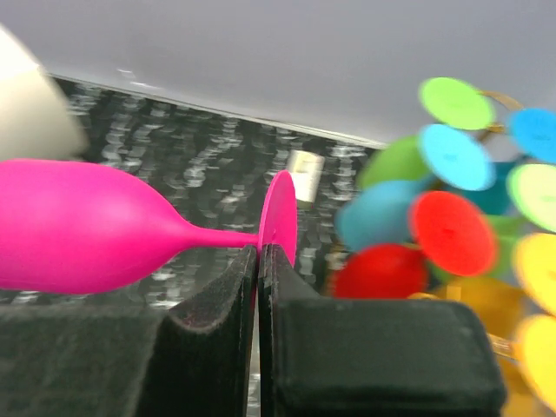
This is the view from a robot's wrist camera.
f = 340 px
camera range to point 377,192 (centimeters) = 37.9
point 526,262 camera depth (centimeters) = 27.5
depth excess of point 344,115 over point 159,245 (centimeters) = 56.9
